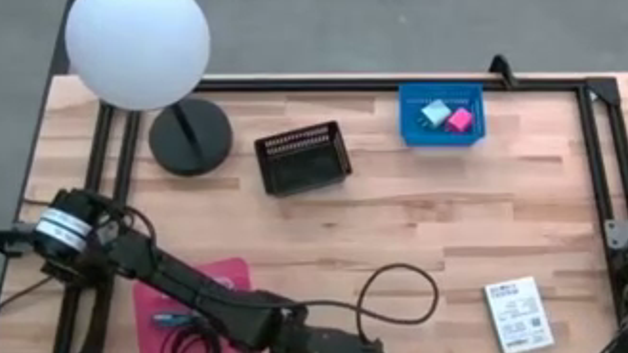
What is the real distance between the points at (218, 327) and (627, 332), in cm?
46.4
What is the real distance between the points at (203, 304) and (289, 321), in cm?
11.0
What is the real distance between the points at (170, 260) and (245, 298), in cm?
10.7
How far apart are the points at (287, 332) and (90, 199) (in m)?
0.28
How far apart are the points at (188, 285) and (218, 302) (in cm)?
4.5
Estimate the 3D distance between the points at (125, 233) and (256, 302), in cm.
18.2
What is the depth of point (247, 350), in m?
0.74
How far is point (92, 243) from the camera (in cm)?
90.5
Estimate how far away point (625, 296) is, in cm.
67.9
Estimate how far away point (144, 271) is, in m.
0.67
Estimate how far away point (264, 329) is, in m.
0.75
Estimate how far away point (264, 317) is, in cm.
75.3
